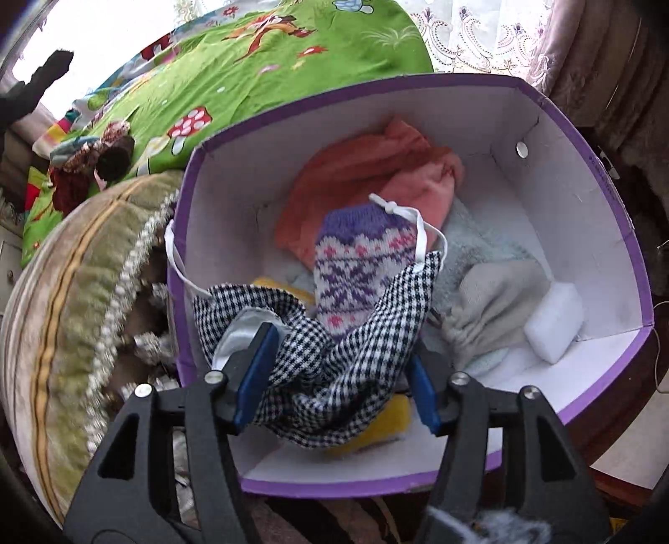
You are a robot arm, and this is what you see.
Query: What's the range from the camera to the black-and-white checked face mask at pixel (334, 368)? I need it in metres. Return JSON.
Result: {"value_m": 0.109}
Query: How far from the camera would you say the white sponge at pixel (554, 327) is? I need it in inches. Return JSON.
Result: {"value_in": 6.1}
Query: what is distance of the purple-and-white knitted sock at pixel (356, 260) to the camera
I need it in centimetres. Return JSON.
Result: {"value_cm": 18.1}
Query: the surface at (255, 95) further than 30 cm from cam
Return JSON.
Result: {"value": false}
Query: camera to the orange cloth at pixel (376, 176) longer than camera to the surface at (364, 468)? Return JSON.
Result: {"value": true}
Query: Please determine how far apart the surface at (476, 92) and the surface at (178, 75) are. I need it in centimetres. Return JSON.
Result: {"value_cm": 44.2}
